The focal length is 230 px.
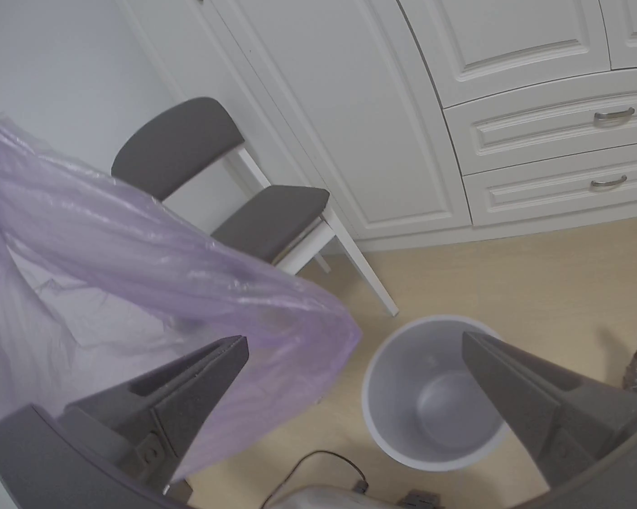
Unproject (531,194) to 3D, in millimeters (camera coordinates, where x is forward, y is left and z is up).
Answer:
(442, -545, 139)

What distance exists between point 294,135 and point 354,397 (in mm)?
737

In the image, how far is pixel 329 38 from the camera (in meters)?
0.382

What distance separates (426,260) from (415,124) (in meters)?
0.447

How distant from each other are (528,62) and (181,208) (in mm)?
1224

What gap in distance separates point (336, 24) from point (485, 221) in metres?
0.646

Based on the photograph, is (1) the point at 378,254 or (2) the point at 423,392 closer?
(2) the point at 423,392

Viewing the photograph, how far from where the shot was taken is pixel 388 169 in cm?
59.2

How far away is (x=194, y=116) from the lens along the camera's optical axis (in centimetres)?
57.1

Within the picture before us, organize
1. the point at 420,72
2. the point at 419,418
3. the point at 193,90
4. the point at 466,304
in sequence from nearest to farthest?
the point at 420,72, the point at 419,418, the point at 466,304, the point at 193,90

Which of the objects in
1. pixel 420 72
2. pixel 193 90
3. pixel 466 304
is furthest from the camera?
pixel 193 90

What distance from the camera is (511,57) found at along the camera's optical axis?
10.07 inches

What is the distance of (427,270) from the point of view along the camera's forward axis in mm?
709

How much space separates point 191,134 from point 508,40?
0.800m

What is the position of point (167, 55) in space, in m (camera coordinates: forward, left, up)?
(0.554, 0.545, 0.639)

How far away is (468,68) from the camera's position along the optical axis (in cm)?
31.5

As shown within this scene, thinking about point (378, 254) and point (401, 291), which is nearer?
point (401, 291)

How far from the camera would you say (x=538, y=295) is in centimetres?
43.7

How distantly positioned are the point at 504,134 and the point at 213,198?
3.696 ft

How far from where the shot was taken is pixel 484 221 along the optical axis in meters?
0.573

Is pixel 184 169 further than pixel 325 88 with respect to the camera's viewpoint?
Yes

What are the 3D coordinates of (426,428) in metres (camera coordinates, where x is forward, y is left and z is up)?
(0.421, -0.218, -0.388)

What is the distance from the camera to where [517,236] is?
56.5 centimetres
